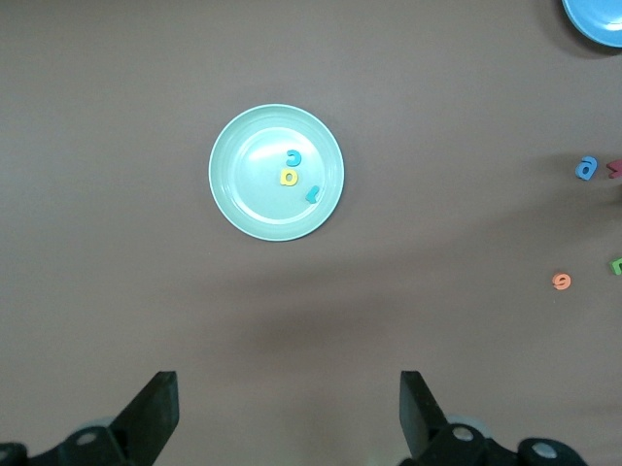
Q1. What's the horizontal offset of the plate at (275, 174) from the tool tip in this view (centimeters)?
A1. left by 4.8

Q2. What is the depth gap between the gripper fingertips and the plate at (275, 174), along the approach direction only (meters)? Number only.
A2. 0.414

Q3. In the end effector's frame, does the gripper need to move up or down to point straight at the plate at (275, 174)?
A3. up

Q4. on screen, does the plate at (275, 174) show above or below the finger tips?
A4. above

